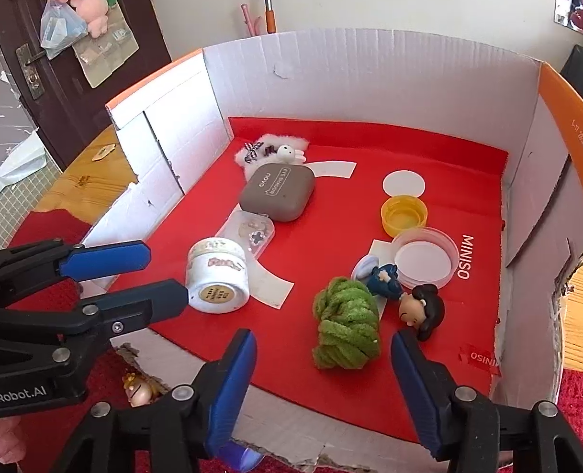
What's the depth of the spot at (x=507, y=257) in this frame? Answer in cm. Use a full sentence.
Relative to the camera, the spot at (x=507, y=257) sits at a depth of 14.8 centimetres.
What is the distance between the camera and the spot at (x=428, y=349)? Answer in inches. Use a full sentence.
The range from the camera to the spot at (x=428, y=349) is 5.0 inches.
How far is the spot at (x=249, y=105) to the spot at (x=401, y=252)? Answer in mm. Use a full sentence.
The spot at (x=249, y=105) and the spot at (x=401, y=252) sit about 192 millimetres from each other.
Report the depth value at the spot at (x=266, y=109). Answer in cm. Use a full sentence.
Along the camera's viewing axis, the spot at (x=266, y=109) is 25.2 centimetres out.
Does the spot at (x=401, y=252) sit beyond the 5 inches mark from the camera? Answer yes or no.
Yes
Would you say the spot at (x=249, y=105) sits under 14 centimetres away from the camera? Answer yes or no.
No
